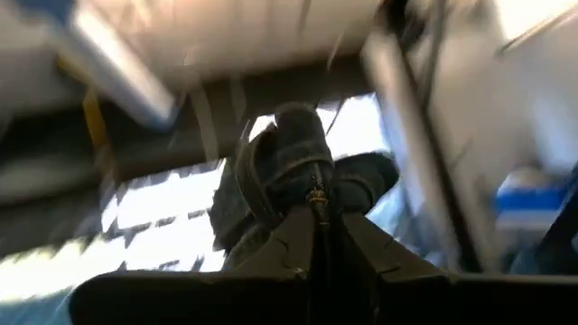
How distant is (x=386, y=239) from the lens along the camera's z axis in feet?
0.240

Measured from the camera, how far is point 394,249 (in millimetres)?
68

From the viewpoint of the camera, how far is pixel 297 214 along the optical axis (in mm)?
92

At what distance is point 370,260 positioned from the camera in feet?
0.207

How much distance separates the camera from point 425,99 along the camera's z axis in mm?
615

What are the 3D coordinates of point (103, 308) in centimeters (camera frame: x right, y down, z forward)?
(-2.3, 1.8, 3.6)

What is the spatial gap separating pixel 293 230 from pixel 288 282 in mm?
44

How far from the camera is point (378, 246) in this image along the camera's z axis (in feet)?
0.227

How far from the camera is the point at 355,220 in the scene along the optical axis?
0.085 m

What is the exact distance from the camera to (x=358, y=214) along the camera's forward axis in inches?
3.55

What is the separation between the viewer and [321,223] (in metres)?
0.093

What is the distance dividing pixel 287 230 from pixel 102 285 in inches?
1.94

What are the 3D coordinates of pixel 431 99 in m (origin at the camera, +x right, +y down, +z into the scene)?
(0.295, -0.140, 0.615)

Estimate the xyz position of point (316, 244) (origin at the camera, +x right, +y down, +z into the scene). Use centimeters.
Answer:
(0.7, 2.1, 7.7)

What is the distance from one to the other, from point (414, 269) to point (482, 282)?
25 millimetres
